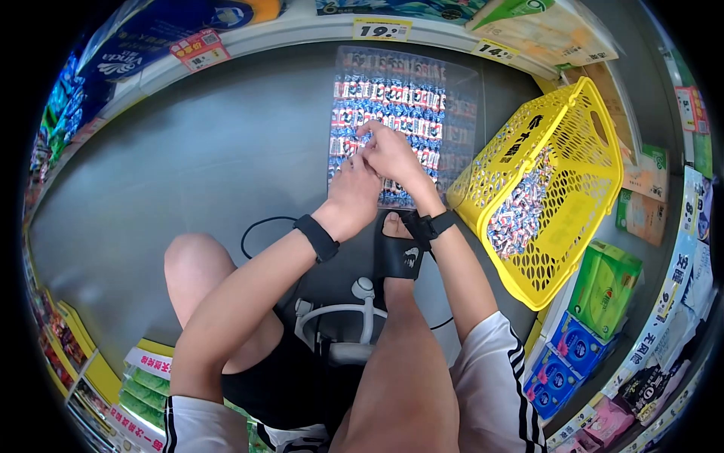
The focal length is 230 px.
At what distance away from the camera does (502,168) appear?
0.357 meters

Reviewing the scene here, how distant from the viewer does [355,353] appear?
43.1 cm

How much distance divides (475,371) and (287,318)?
1.623 ft

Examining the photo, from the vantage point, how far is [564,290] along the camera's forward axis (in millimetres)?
558

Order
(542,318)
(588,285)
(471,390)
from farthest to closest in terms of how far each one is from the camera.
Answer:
1. (542,318)
2. (588,285)
3. (471,390)

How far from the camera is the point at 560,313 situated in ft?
1.910

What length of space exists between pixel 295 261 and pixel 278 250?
0.95 inches

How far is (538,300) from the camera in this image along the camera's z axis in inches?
15.54

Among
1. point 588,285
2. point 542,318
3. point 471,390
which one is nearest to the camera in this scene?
point 471,390

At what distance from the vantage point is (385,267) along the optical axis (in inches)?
20.37

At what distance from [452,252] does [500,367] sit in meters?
0.174

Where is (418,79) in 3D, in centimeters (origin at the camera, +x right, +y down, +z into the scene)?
(9.5, -33.8, 41.5)

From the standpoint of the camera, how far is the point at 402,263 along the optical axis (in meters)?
0.502

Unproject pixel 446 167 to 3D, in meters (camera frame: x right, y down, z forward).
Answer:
(0.164, -0.156, 0.495)

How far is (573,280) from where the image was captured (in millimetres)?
532

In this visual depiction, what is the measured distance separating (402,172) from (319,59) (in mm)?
340

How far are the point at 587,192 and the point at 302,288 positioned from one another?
0.797m

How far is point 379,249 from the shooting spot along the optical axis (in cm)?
53.5

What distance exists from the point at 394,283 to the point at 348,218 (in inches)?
9.87

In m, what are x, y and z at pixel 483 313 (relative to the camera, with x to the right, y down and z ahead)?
(0.159, 0.113, 0.298)

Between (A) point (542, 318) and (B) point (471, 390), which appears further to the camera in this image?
(A) point (542, 318)

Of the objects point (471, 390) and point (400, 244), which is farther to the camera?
point (400, 244)
